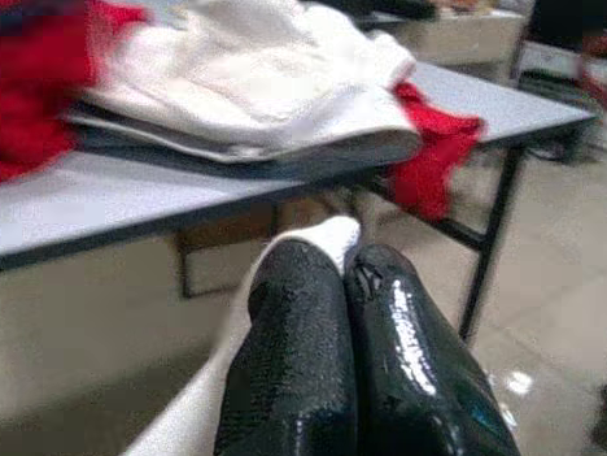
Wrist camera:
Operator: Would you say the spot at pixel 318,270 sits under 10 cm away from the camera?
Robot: Yes.
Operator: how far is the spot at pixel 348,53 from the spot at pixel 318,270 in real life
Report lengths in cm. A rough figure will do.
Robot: Straight line: 61 cm.
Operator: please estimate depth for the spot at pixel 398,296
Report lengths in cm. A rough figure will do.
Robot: The depth is 7 cm.
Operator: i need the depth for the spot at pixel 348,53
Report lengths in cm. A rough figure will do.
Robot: 65 cm, roughly.
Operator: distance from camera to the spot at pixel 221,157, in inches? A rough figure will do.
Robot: 18 in from the camera.
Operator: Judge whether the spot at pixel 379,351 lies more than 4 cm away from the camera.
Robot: Yes.
